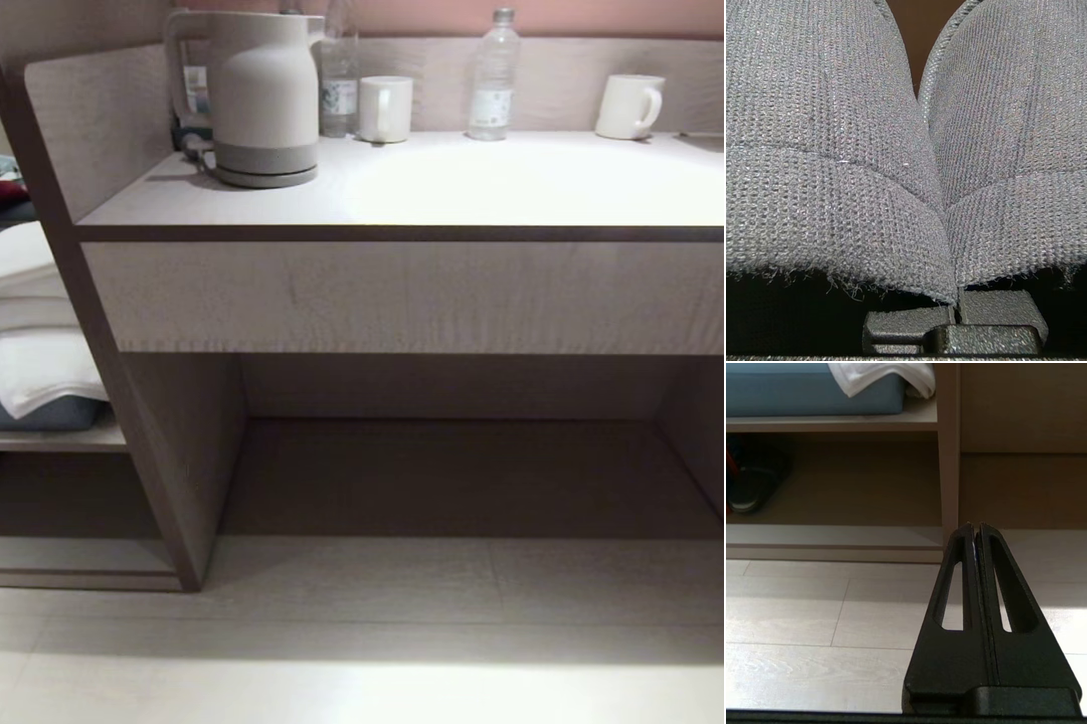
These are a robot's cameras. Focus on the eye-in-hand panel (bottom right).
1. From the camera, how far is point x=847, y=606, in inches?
That's 34.5 in.
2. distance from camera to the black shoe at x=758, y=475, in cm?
About 104.6 cm from the camera.
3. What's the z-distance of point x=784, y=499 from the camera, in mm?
Point x=784, y=499 sits about 1059 mm away.
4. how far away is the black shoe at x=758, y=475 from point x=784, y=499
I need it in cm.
roughly 9.8 cm
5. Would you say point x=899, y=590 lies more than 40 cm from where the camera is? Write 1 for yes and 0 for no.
1
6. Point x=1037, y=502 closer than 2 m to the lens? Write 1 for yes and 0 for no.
1
